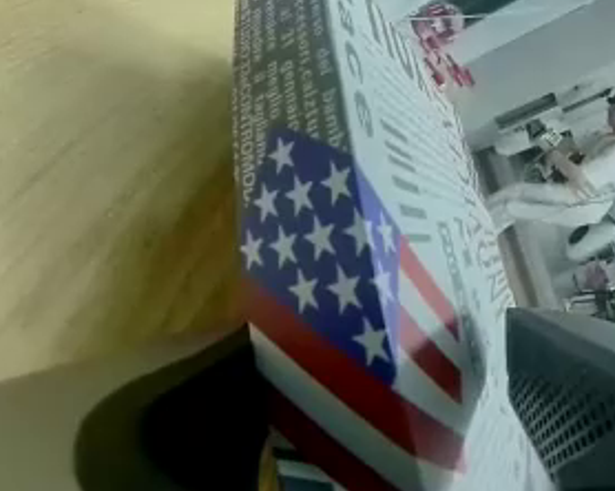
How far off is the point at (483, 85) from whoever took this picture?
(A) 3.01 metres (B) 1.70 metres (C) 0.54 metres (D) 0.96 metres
(B) 1.70 metres
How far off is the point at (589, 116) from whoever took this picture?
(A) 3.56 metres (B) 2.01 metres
(B) 2.01 metres
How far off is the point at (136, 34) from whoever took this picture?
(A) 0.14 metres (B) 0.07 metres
(A) 0.14 metres
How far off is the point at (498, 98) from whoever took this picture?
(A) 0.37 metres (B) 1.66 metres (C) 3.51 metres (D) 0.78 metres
(B) 1.66 metres
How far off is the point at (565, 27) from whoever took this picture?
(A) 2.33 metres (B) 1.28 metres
(B) 1.28 metres
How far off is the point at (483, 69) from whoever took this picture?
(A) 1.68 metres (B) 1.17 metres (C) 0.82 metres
(A) 1.68 metres
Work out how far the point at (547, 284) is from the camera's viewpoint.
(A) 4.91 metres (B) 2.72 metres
(B) 2.72 metres
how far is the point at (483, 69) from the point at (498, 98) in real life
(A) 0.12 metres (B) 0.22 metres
(B) 0.22 metres
